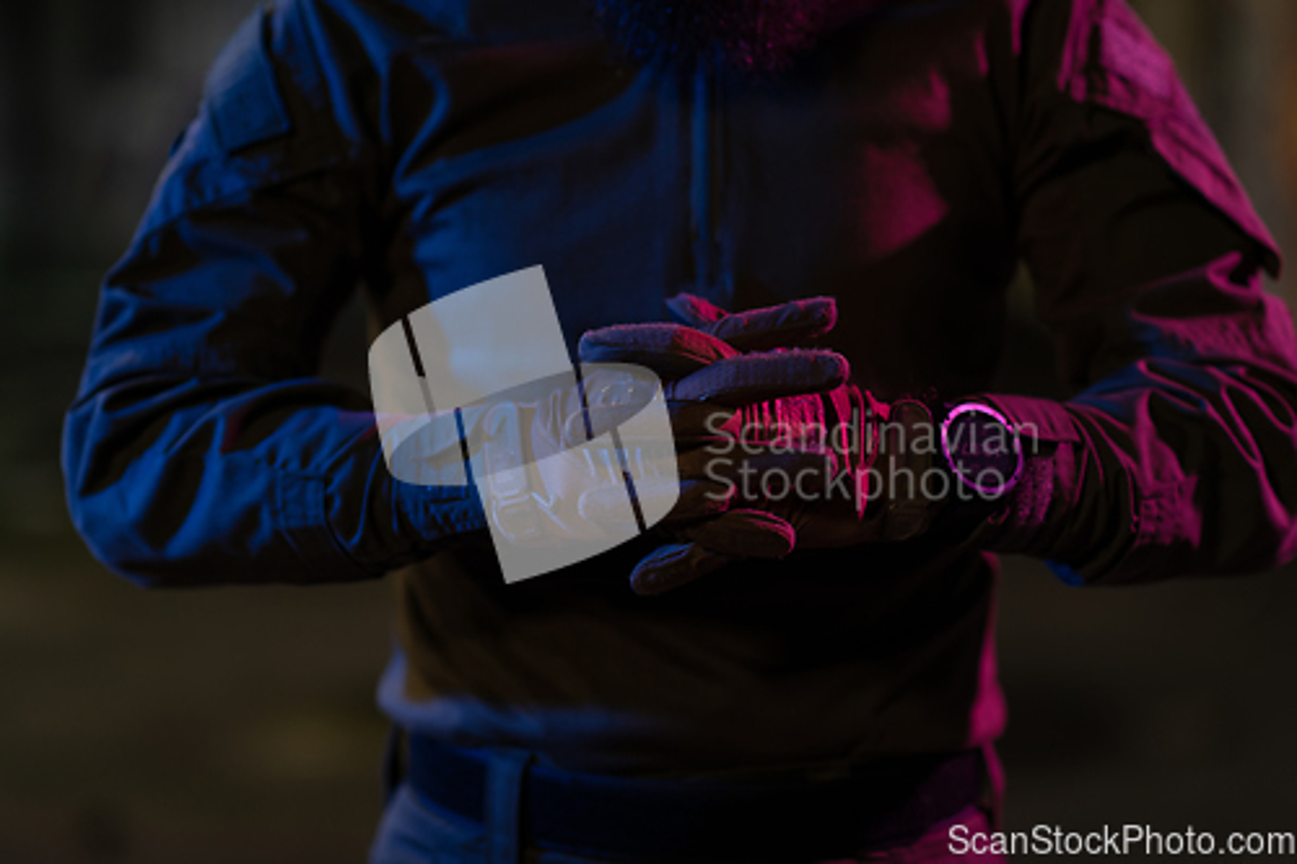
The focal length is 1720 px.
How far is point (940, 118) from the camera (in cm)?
106.9
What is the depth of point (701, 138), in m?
1.040
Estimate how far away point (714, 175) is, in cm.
104.0
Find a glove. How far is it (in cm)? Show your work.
Position in the image: (610, 444)
Edges: (403, 476), (844, 377)
Span in pixels = √((844 - 403)² + (476 - 377)²) = 452 px
Real span ≈ 24.0 cm
Depth = focal length · real span / span in pixels = 1720 · 24.0 / 452 = 91.3 cm
